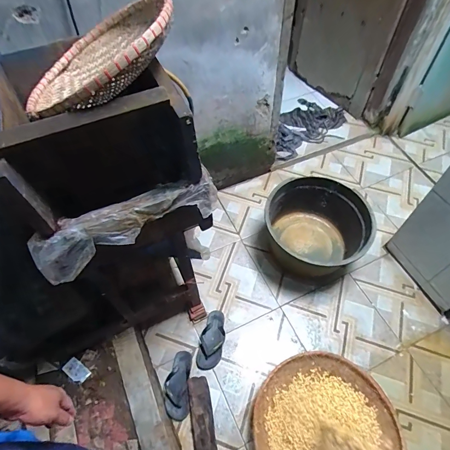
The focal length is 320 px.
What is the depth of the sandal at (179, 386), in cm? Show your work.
Edge pixels: (180, 351), (176, 421)
True size: about 29.0 cm
Apparent size = sqrt((180 - 176)^2 + (421 - 351)^2) = 70 px
Distance = focal length * true size / apparent size = 320 * 29.0 / 70 = 132.6 cm
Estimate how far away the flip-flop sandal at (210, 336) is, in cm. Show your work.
Edge pixels: (218, 310), (205, 370)
True size: about 27.4 cm
Apparent size = sqrt((218 - 205)^2 + (370 - 310)^2) = 61 px
Distance = focal length * true size / apparent size = 320 * 27.4 / 61 = 143.7 cm
